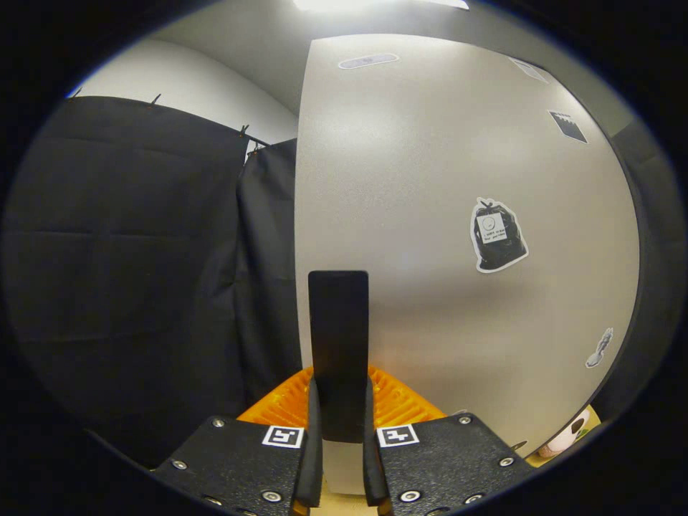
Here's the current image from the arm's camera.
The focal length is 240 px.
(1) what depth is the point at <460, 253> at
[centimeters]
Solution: 13.3 cm.
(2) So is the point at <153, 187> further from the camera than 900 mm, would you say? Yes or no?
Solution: No.
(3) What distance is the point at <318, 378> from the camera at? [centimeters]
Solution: 11.0 cm.
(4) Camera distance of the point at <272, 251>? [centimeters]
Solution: 82.3 cm.
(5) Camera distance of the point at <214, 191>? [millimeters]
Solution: 798 mm.
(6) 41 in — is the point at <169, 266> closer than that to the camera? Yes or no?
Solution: Yes.
